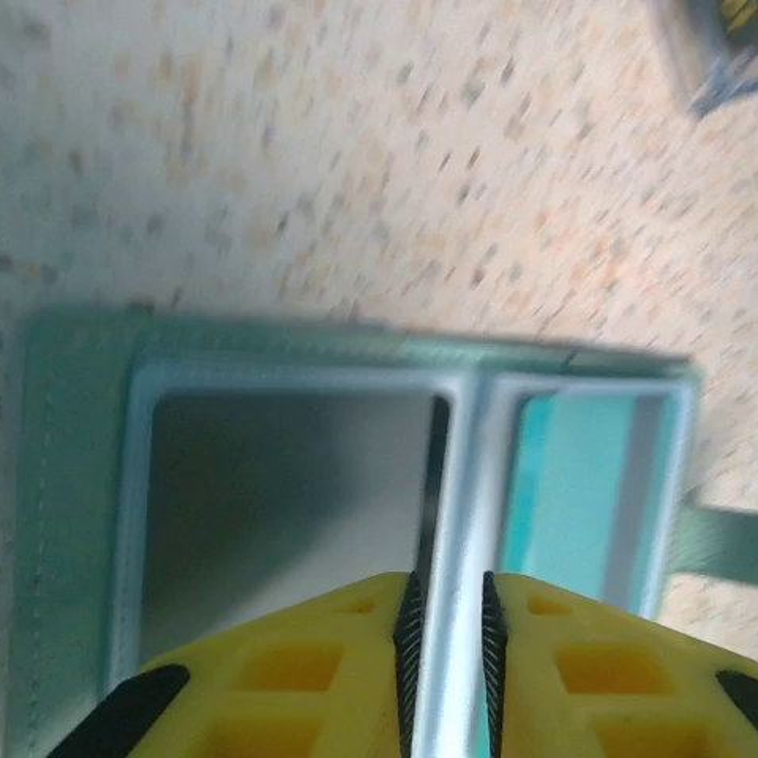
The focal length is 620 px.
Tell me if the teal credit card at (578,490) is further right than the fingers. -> Yes.
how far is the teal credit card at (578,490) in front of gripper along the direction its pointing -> About 4.6 cm.
